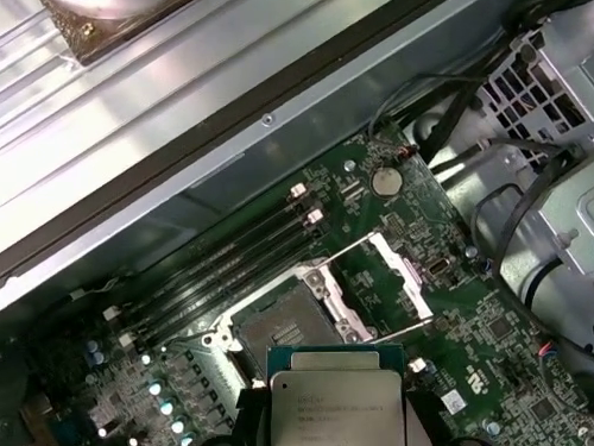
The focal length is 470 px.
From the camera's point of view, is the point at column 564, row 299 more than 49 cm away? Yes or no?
no
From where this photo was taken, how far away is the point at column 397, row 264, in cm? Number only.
27.0
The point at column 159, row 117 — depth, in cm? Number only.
36.1
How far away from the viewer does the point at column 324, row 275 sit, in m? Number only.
0.311
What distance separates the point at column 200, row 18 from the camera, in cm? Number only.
36.5
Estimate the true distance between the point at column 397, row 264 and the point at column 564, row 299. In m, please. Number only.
0.144
